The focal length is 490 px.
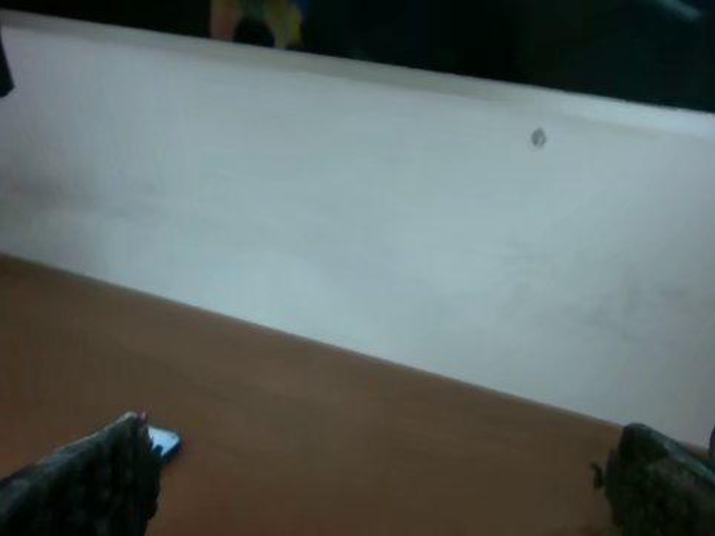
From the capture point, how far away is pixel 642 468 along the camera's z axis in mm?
82

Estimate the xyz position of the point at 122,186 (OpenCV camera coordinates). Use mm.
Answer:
(-358, -125, 761)

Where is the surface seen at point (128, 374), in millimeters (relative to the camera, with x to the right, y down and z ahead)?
(-263, 123, 575)

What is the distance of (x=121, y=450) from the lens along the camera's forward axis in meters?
0.085

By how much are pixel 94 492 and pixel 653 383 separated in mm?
667

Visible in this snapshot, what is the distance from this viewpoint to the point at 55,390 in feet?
1.724

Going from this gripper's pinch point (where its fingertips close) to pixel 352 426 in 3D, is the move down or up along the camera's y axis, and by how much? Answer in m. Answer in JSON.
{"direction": "down", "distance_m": 0.141}

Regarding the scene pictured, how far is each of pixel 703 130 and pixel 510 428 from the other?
0.407 m

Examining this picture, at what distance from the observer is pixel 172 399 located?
0.538 metres

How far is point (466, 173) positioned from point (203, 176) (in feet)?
1.241

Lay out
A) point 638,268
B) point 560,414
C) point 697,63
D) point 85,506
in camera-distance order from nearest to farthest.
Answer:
point 85,506 < point 697,63 < point 638,268 < point 560,414

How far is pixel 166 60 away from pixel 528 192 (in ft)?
1.730

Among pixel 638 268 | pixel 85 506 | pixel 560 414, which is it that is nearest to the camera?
pixel 85 506

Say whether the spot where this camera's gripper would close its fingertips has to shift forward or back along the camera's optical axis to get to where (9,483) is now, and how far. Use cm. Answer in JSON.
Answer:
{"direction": "back", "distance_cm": 2.6}

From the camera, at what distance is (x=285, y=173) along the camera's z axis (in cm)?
67.5

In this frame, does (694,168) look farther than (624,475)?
Yes

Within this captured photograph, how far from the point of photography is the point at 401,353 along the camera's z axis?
684 millimetres

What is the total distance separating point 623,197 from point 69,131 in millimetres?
798

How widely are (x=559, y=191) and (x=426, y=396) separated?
30.5 cm

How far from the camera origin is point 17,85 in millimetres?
778

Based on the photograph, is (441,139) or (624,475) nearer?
(624,475)

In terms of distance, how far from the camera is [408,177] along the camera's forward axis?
0.623m

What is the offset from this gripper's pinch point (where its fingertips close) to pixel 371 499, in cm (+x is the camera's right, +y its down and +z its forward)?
(0.8, 17.4, 33.9)

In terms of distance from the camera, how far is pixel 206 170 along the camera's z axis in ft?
2.331

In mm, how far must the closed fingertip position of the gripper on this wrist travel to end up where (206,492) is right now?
383

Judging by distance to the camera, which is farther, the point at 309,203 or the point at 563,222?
the point at 309,203

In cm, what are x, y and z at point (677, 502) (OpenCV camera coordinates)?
(5.0, 3.7, 7.2)
